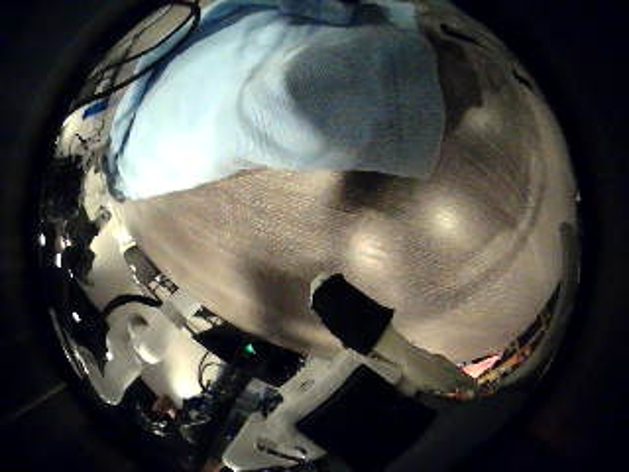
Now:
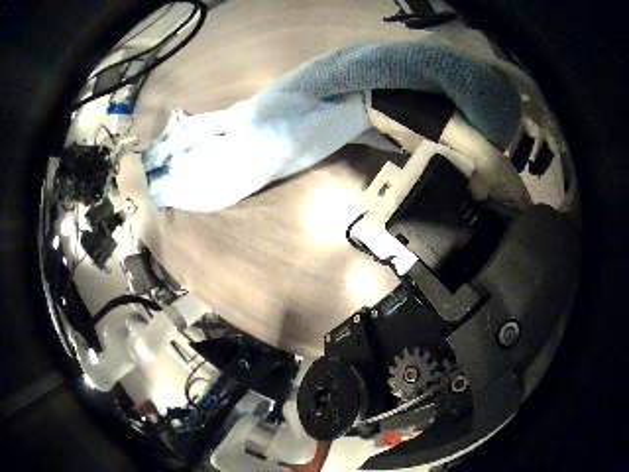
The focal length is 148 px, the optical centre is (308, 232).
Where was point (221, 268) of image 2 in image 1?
[194, 267]
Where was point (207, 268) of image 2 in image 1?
[182, 265]
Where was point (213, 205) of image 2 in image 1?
[161, 187]
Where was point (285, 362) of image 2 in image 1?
[292, 347]
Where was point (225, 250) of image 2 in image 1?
[191, 246]
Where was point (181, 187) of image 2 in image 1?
[135, 172]
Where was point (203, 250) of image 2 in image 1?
[172, 245]
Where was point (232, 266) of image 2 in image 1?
[205, 265]
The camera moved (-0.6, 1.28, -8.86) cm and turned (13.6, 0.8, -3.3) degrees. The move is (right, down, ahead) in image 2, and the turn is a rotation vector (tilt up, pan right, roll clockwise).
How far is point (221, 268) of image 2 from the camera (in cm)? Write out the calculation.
In image 1: (194, 267)
Lens distortion: too large to triangulate
Depth by eye ≈ 24.7 cm
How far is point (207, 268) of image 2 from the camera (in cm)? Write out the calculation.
In image 1: (182, 265)
Lens distortion: too large to triangulate
Depth by eye ≈ 26.3 cm
